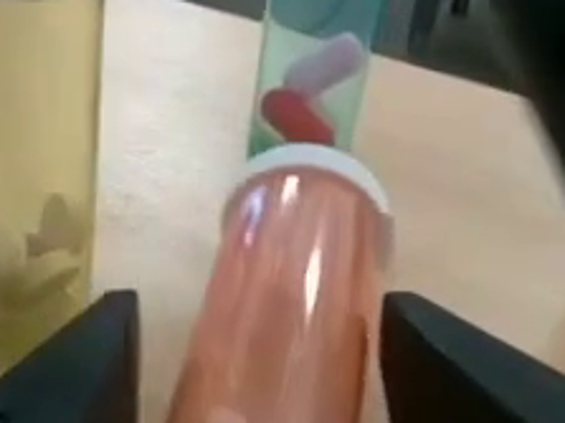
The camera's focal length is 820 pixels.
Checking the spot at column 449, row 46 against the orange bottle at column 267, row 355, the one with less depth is the orange bottle at column 267, row 355.
